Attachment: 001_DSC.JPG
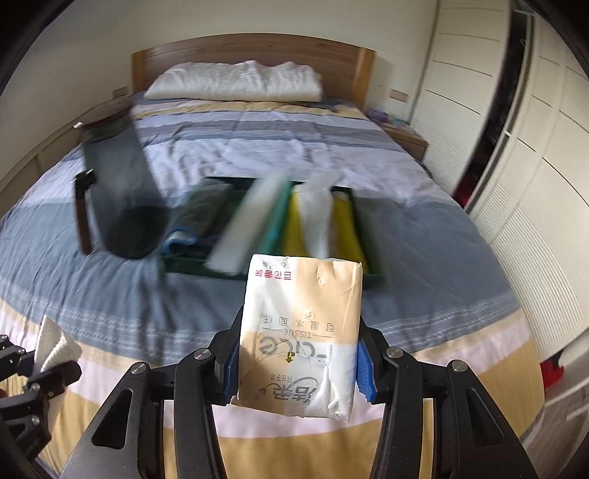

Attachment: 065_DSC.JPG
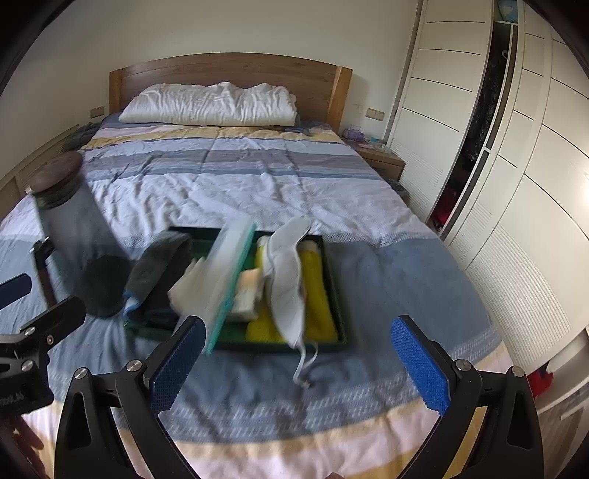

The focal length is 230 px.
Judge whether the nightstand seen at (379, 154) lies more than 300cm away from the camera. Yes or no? no
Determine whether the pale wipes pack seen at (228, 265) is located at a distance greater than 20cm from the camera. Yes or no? yes
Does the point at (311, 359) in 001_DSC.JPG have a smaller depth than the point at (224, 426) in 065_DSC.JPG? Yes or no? yes
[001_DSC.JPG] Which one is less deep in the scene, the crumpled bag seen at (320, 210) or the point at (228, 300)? the point at (228, 300)
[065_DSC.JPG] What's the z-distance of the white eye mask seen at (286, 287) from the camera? 30.4cm
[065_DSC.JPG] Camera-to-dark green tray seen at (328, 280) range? 37.1cm
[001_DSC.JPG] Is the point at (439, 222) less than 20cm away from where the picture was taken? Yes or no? no
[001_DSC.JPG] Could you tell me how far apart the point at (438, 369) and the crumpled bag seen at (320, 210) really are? 31.6cm
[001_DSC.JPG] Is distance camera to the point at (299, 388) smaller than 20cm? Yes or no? yes
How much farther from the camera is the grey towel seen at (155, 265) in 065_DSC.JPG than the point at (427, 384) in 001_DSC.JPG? 21.0cm
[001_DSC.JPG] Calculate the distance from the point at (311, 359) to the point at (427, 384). 4.7cm
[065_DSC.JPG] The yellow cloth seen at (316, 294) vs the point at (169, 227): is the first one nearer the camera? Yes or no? yes
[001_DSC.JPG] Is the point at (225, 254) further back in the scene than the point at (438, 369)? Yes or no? yes
